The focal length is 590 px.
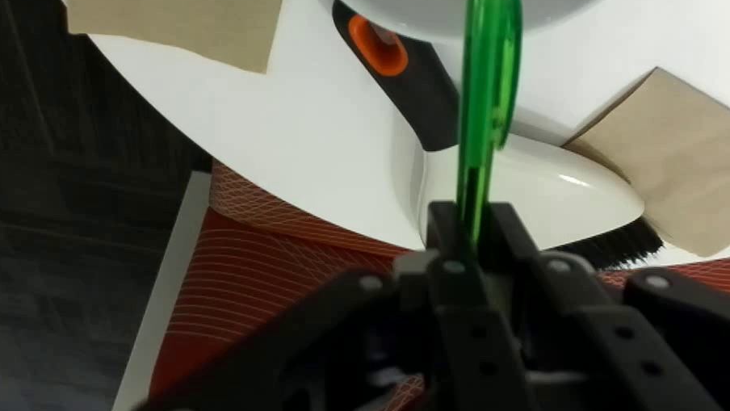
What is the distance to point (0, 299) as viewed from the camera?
218.2cm

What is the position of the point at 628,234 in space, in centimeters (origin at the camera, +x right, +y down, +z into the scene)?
(18.7, 2.0, 42.3)

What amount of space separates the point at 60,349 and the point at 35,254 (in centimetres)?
77.3

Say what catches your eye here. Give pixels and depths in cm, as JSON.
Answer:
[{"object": "green pen", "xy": [483, 55], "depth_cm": 14.3}]

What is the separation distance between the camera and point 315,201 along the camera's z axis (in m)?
0.437

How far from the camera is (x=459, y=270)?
127 mm

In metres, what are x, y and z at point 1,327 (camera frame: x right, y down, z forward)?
(-1.450, 0.484, 2.377)

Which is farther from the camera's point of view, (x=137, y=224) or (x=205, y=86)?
(x=137, y=224)

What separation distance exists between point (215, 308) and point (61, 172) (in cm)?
89.9

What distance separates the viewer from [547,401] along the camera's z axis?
0.092 metres

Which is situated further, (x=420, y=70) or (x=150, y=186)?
(x=150, y=186)

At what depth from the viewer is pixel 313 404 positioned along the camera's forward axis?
10.5 centimetres

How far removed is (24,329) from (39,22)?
1640 millimetres

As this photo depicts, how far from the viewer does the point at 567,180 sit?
1.177 ft

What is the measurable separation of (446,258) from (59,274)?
7.086 feet

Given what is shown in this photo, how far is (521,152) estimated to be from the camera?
0.347 metres

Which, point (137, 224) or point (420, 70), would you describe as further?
point (137, 224)

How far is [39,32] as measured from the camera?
1.189m
